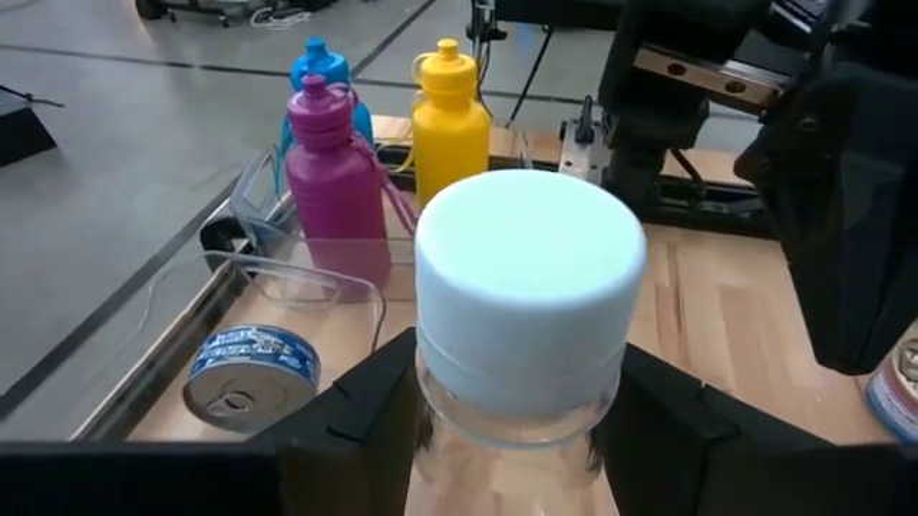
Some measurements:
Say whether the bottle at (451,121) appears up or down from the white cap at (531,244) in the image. up
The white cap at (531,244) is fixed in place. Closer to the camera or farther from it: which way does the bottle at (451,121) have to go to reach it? closer
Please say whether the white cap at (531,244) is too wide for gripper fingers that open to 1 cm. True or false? true
